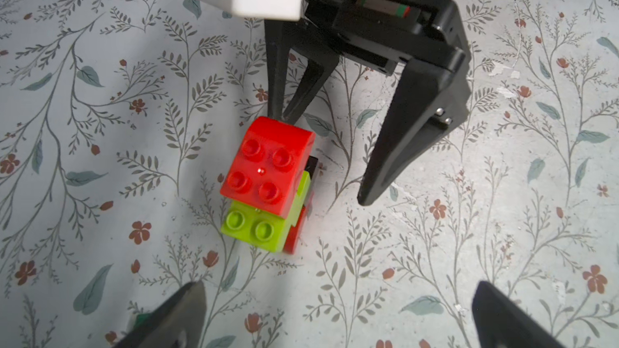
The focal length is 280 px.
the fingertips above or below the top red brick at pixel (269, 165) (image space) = below
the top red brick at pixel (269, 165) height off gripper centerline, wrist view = 0.015 m up
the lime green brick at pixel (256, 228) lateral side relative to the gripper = left
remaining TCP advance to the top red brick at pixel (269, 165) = 0.055 m
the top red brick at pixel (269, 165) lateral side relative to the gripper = left
